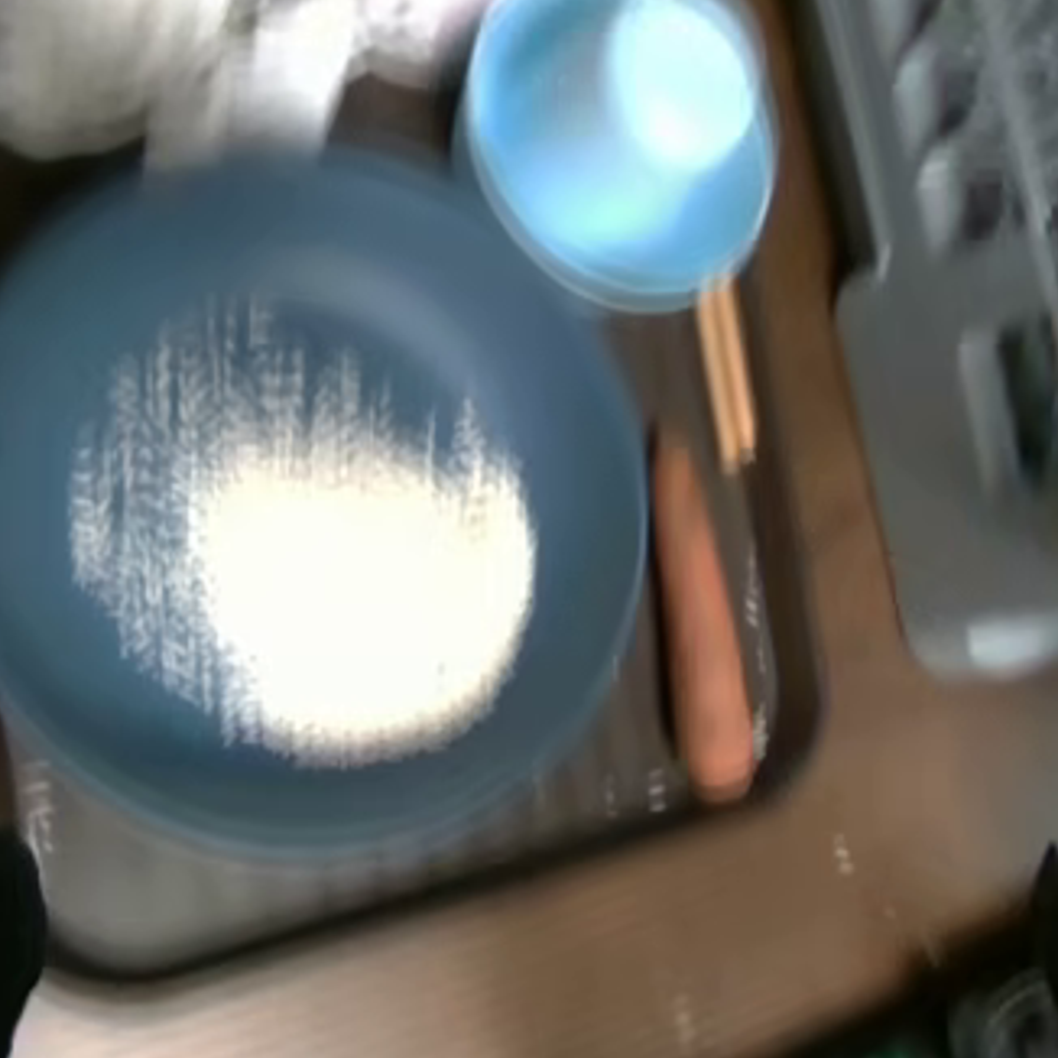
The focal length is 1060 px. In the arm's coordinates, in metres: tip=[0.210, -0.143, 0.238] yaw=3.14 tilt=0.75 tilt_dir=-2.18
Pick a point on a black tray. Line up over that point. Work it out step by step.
Black tray: pixel (160, 907)
Where the gripper would land: (146, 724)
Error right in the picture ≈ 0.007 m
Error up in the picture ≈ -0.054 m
Picture right, in the arm's axes = (cos(yaw), sin(yaw)) = (cos(3.14), sin(3.14)) = (-1.000, 0.002)
Picture up, in the arm's axes = (-sin(yaw), cos(yaw)) = (-0.002, -1.000)
Move = error right * picture right + error up * picture up = 0.007 * (-1.000, 0.002) + (-0.054) * (-0.002, -1.000) = (-0.007, 0.054) m
Goal = tip + move = (0.210, -0.143) + (-0.007, 0.054) = (0.203, -0.089) m
Length of the move = sqrt((-0.007)^2 + 0.054^2) = 0.054 m
Lined up already (within 0.02 m)? 0.054 >= 0.02, so no
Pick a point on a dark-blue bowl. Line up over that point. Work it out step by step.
Dark-blue bowl: pixel (342, 232)
Where the gripper would land: (146, 724)
Error right in the picture ≈ 0.046 m
Error up in the picture ≈ 0.151 m
Picture right, in the arm's axes = (cos(yaw), sin(yaw)) = (cos(3.14), sin(3.14)) = (-1.000, 0.002)
Picture up, in the arm's axes = (-sin(yaw), cos(yaw)) = (-0.002, -1.000)
Move = error right * picture right + error up * picture up = 0.046 * (-1.000, 0.002) + 0.151 * (-0.002, -1.000) = (-0.046, -0.151) m
Goal = tip + move = (0.210, -0.143) + (-0.046, -0.151) = (0.164, -0.294) m
Length of the move = sqrt((-0.046)^2 + (-0.151)^2) = 0.158 m
Lined up already (within 0.02 m)? 0.158 >= 0.02, so no
